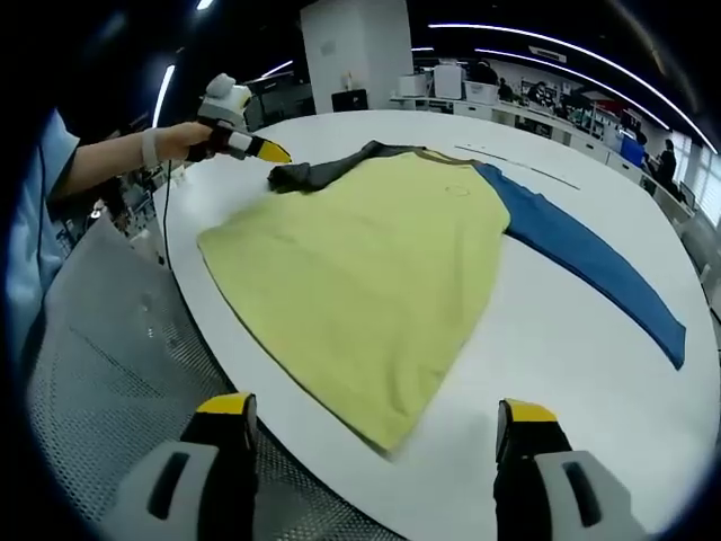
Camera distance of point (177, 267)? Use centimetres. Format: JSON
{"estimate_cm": 26.3}

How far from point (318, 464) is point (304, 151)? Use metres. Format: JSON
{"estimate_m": 0.621}

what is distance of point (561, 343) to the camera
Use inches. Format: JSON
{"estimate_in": 5.5}

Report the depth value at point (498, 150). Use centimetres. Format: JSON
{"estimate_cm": 43.0}

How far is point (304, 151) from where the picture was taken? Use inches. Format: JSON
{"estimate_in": 20.2}

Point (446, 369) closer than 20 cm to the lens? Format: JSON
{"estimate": true}

